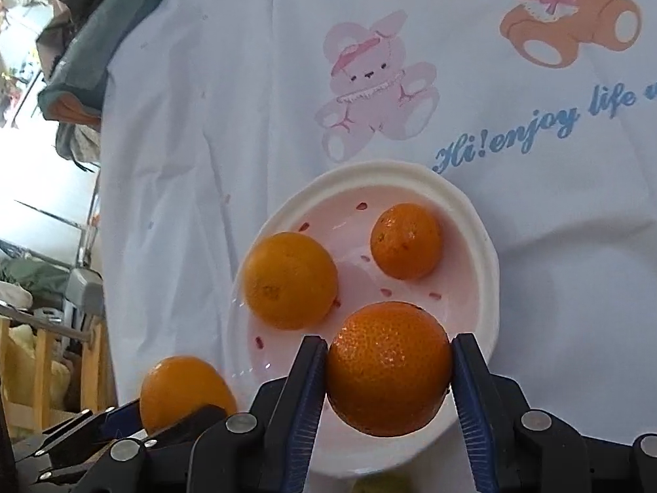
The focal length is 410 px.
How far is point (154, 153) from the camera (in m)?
0.427
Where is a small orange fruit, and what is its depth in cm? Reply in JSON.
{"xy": [388, 371], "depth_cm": 10.2}
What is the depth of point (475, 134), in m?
0.248
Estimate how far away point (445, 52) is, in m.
0.282
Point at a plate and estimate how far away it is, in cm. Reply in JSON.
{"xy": [337, 208], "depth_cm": 28.7}
